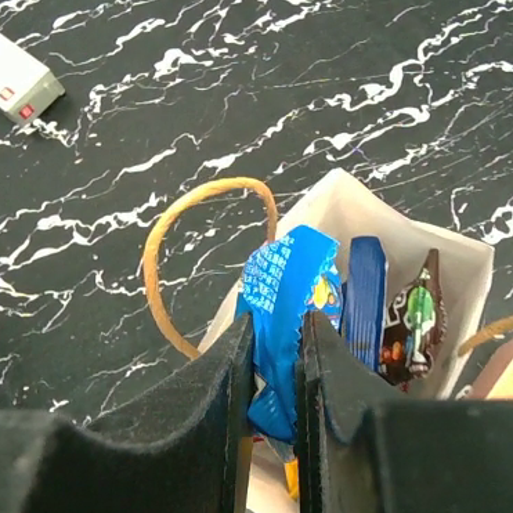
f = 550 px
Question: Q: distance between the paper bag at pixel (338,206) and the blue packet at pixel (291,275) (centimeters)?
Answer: The direct distance between the paper bag at pixel (338,206) and the blue packet at pixel (291,275) works out to 14.2 centimeters.

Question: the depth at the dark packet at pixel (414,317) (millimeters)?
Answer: The camera is separated from the dark packet at pixel (414,317) by 260 millimeters.

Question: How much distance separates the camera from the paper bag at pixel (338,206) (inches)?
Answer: The depth of the paper bag at pixel (338,206) is 10.8 inches.

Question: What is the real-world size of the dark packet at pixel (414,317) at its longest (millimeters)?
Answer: From one end to the other, the dark packet at pixel (414,317) is roughly 54 millimeters.

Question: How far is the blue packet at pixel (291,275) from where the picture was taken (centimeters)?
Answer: In camera coordinates, the blue packet at pixel (291,275) has a depth of 13.6 centimeters.

